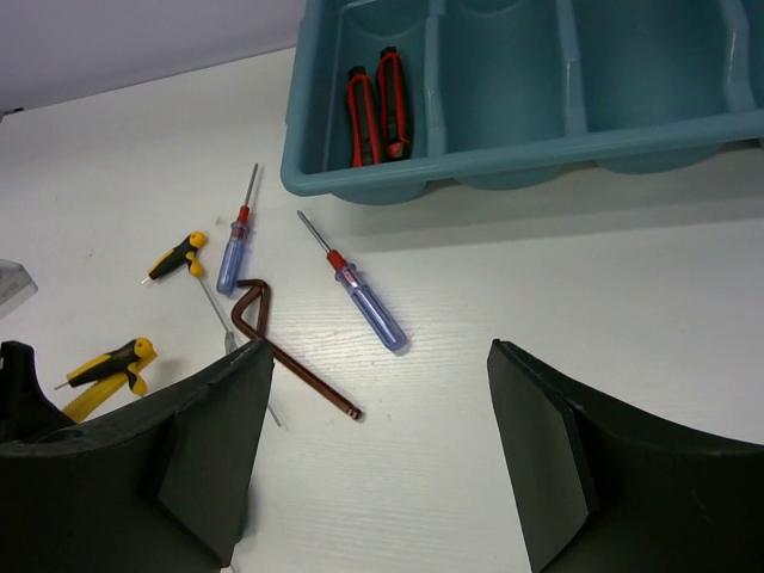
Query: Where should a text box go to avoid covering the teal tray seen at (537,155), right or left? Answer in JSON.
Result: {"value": "left"}
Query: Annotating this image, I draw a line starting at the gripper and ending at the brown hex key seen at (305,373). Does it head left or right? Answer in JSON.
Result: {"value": "left"}
